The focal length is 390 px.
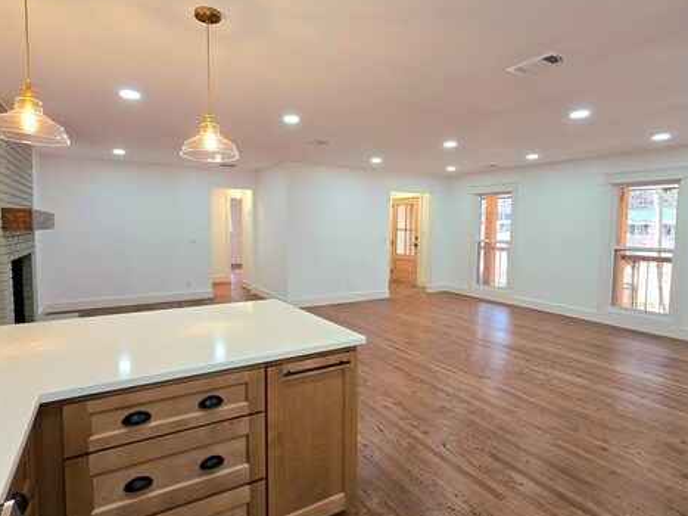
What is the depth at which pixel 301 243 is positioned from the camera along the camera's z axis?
6.33 m

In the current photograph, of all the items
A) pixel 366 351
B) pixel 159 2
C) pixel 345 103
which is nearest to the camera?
pixel 159 2

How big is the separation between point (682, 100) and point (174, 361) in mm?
4071

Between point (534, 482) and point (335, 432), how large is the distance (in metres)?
1.26

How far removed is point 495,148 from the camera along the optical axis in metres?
5.07

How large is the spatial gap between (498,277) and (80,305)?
281 inches

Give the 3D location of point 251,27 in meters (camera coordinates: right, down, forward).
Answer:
(-0.48, -1.18, 1.93)

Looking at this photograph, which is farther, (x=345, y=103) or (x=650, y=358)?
(x=650, y=358)

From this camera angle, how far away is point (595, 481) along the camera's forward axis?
229cm

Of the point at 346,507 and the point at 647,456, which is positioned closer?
the point at 346,507

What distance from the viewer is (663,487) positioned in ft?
7.42

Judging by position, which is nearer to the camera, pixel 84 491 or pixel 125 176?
pixel 84 491

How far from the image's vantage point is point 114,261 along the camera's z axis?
242 inches

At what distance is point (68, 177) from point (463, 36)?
606 cm

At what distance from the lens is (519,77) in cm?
263

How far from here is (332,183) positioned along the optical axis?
657 cm

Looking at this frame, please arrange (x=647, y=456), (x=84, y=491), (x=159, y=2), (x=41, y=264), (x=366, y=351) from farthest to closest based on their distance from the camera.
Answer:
(x=41, y=264), (x=366, y=351), (x=647, y=456), (x=159, y=2), (x=84, y=491)

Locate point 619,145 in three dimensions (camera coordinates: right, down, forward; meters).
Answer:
(3.33, -1.38, 4.88)

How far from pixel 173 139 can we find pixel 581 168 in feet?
18.9

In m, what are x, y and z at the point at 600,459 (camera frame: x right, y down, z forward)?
(1.54, 1.21, 2.49)

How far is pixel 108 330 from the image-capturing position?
1.77 meters

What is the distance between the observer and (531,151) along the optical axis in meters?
5.29

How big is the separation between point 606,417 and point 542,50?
258cm
